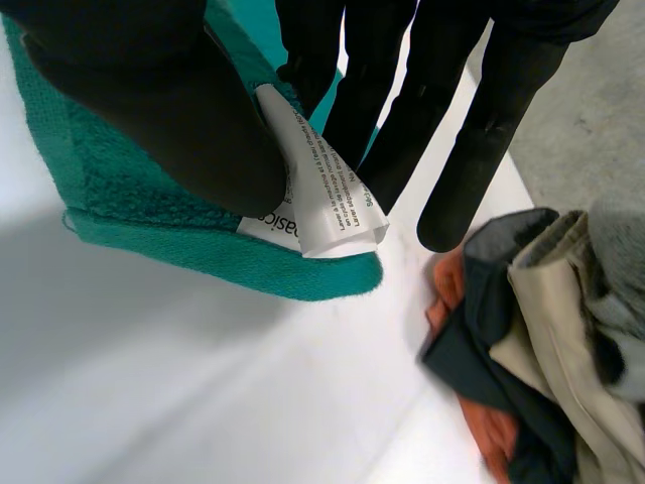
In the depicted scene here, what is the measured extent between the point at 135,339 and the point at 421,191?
1.038ft

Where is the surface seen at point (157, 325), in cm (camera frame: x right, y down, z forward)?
(-8.5, 4.6, 21.0)

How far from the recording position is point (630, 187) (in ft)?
1.867

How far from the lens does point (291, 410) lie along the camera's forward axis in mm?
246

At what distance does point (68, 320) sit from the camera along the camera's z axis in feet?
0.605

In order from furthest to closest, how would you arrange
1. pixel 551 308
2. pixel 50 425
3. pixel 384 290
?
pixel 384 290 → pixel 551 308 → pixel 50 425

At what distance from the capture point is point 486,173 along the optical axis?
0.424ft

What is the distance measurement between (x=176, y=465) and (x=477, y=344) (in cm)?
22.6

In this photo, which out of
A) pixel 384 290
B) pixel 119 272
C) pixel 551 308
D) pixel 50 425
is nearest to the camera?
pixel 50 425

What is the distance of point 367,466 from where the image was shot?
0.271 metres

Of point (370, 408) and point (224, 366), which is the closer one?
point (224, 366)

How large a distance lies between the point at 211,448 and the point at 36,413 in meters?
0.084

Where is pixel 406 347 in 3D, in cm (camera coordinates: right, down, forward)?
(7.4, 9.1, 33.3)

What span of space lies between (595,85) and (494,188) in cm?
20.0

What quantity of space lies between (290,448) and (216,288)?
10.6 cm

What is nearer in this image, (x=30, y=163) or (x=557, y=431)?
(x=30, y=163)

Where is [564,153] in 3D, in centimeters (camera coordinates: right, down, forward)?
(37.7, -13.0, 60.4)

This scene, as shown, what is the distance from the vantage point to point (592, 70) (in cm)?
54.6

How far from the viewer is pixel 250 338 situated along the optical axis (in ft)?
0.795

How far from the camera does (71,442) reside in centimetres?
17.1

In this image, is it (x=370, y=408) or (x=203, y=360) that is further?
(x=370, y=408)

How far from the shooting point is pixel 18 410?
163 mm
